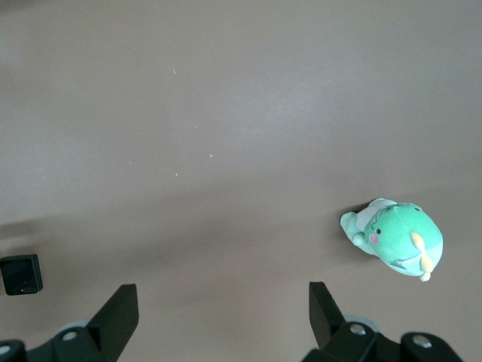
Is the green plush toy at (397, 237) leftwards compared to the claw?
No.
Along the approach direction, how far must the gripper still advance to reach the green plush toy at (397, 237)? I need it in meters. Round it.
0.25
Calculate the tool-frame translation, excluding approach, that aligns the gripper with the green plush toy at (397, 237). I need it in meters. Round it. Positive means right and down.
0.24, 0.05
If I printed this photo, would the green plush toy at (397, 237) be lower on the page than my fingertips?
No.
